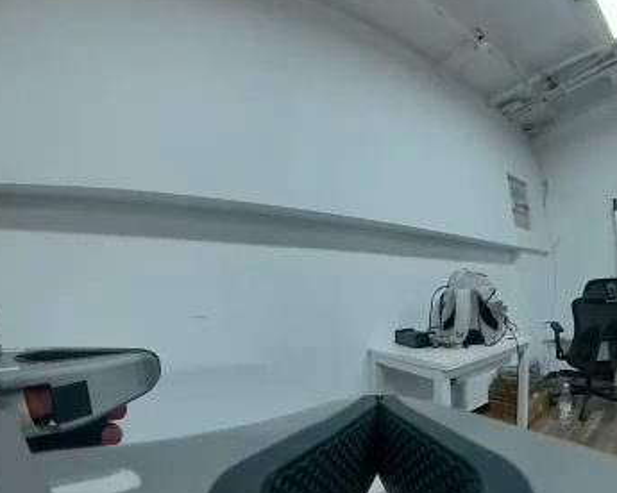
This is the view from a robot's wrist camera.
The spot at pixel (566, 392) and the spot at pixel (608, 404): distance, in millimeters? Just about 545mm.
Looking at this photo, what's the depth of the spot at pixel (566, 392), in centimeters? 117.7cm.
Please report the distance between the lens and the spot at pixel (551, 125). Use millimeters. Somewhere near 2150mm.
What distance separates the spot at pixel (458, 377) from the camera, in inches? The camera is 36.4in from the spot at pixel (458, 377).
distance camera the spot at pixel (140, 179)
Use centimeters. 110.0cm from the camera.
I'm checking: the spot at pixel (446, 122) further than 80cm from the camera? Yes.
